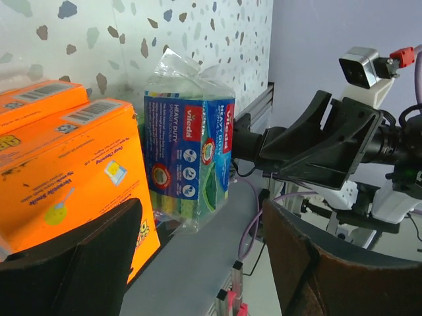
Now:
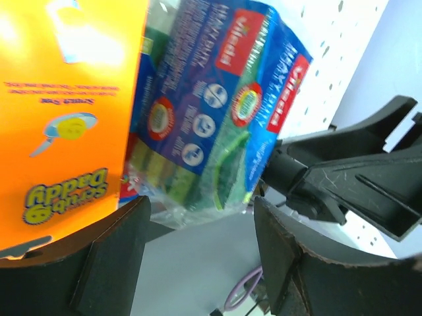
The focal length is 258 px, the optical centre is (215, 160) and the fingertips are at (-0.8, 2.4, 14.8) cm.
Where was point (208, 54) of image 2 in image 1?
[176, 133]
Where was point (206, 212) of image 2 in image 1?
[207, 216]
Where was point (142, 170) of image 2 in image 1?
[158, 206]
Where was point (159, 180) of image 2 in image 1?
[172, 209]
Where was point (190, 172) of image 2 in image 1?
[190, 200]
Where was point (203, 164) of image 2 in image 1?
[196, 193]
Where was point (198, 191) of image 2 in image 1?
[198, 207]
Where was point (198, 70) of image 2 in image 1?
[174, 143]
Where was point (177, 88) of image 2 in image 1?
[164, 156]
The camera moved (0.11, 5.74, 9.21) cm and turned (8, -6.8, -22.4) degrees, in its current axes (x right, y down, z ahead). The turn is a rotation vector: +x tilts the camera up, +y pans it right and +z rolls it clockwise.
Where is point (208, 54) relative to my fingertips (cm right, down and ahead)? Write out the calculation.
In image 1: (176, 133)
Lens distortion: small
Corrected for the turn = (176, 133) rotated by (-8, 6.8, 22.4) degrees = (212, 162)
Shift in y = 162 - 54 = 108 px
Pixels from centre = 162 - 160 = 2 px
Depth = (focal length × move down - pixels from centre × move ahead) / shift = (258 × 5.74 - 2 × 9.21) / 108 = (1480.92 - 18.42) / 108 = 1462.5 / 108 = 13.5 cm
Right of the camera = (x - centre x) × depth / focal length = (208 - 215) × 13.5 / 258 = -0.4 cm
Down from the camera = (y - centre y) × depth / focal length = (54 - 160) × 13.5 / 258 = -5.5 cm
From the fingertips = (right, down, depth) - fingertips = (-0.4, -5.5, 13.5) - (-0.8, 2.4, 14.8) = (0.4, -7.9, -1.3) cm
Would the fingertips close on that exact spot? no
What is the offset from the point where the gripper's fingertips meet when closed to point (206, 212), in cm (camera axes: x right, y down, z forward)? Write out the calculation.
In image 1: (207, 216)
Lens distortion: small
Corrected for the turn = (207, 216) rotated by (-8, 6.8, 22.4) degrees = (208, 252)
Shift in y = 252 - 212 = 40 px
Pixels from centre = 252 - 160 = 92 px
Depth = (focal length × move down - pixels from centre × move ahead) / shift = (258 × 5.74 - 92 × 9.21) / 40 = (1480.92 - 847.32) / 40 = 633.6 / 40 = 15.8 cm
Right of the camera = (x - centre x) × depth / focal length = (206 - 215) × 15.8 / 258 = -0.6 cm
Down from the camera = (y - centre y) × depth / focal length = (212 - 160) × 15.8 / 258 = 3.2 cm
From the fingertips = (right, down, depth) - fingertips = (-0.6, 3.2, 15.8) - (-0.8, 2.4, 14.8) = (0.2, 0.8, 1.0) cm
Would the fingertips close on that exact spot? maybe
